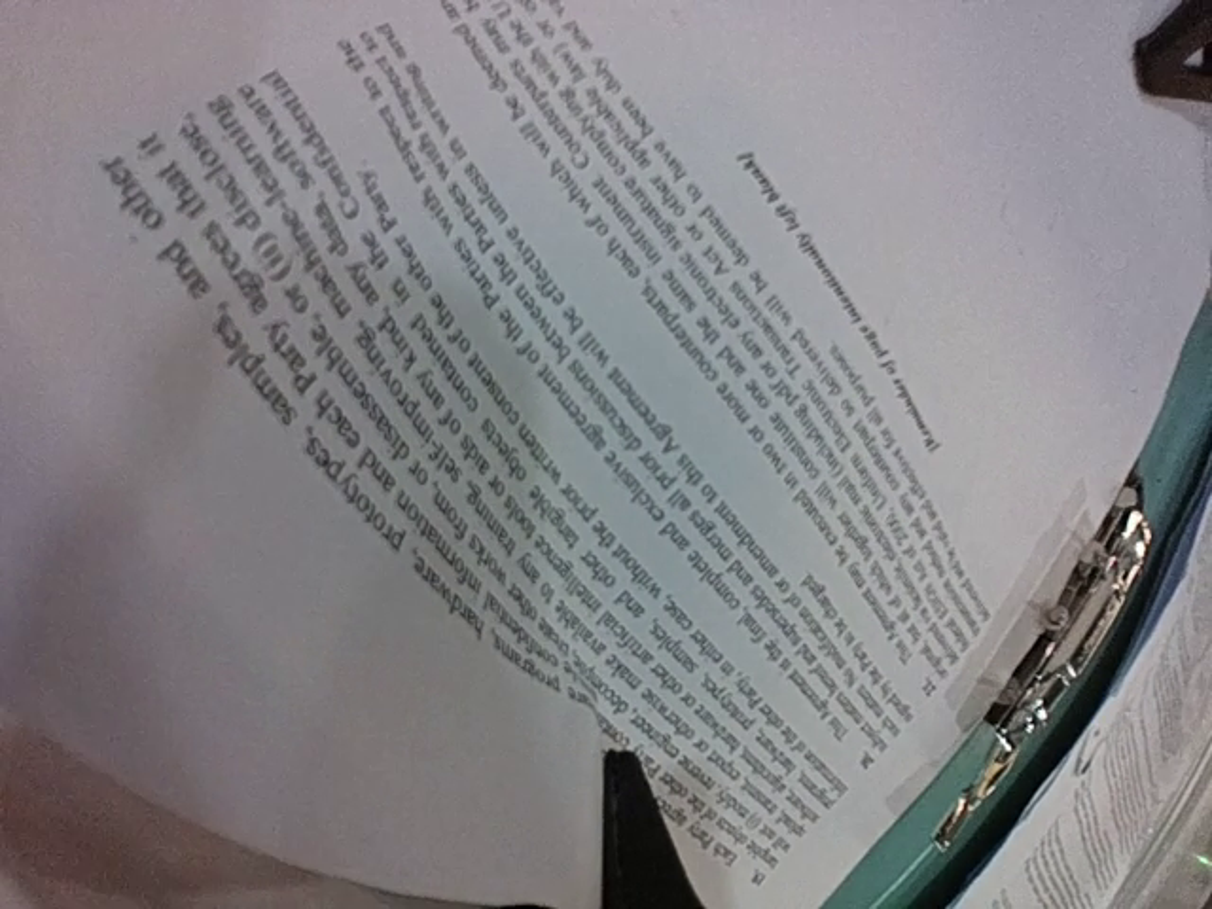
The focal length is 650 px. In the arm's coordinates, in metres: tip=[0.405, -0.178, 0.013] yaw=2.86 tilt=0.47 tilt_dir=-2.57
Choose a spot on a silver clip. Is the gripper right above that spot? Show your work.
Silver clip: at (1061, 606)
Spot straight below the gripper: (591, 758)
Gap right in the image ≈ 0.125 m
Gap up in the image ≈ 0.008 m
Image right, in the arm's axes = (cos(yaw), sin(yaw)) = (cos(2.86), sin(2.86)) = (-0.961, 0.278)
Image up, in the arm's axes = (-sin(yaw), cos(yaw)) = (-0.278, -0.961)
Move = gap right · image right + gap up · image up = 0.125 · (-0.961, 0.278) + 0.008 · (-0.278, -0.961) = (-0.122, 0.027) m
Target = tip + move = (0.405, -0.178) + (-0.122, 0.027) = (0.283, -0.151) m
Distance to move = √((-0.122)² + 0.027²) = 0.125 m
Lined up (within 0.02 m)? 0.125 ≥ 0.02, so no
